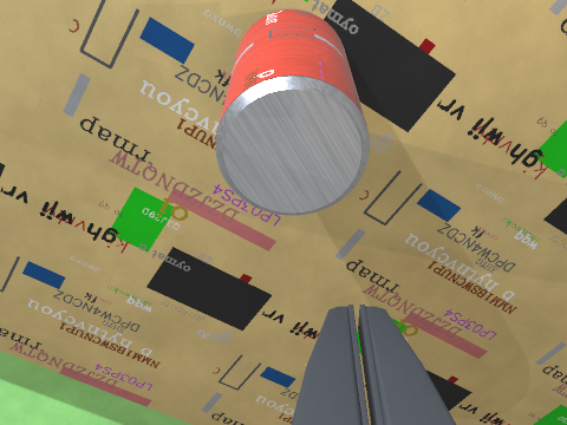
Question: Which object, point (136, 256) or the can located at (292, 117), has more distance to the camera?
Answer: Point (136, 256).

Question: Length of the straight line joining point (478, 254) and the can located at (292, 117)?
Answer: About 9.7 in.

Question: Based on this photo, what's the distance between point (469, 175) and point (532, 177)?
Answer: About 1.7 in.

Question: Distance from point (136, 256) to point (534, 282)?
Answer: About 12.0 in.

